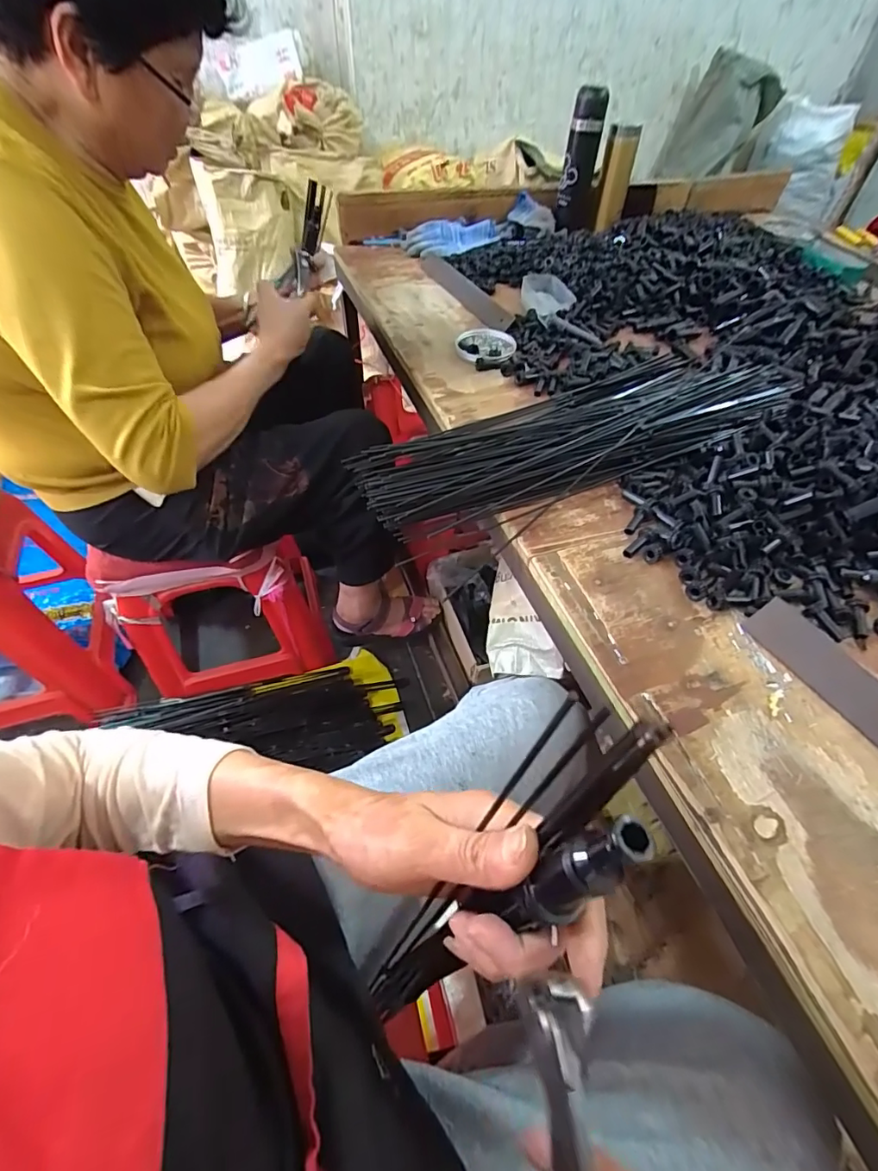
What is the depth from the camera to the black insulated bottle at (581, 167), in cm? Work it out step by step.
Edge pixels: (593, 85), (569, 231)
Physical span across the line of sight ≈ 30.4 cm
Span in the image = sqrt((593 - 569)^2 + (231 - 85)^2) = 148 px
Focal length ≈ 490 px
Distance from the camera = focal length * physical span / span in the image = 490 * 30.4 / 148 = 100.6 cm
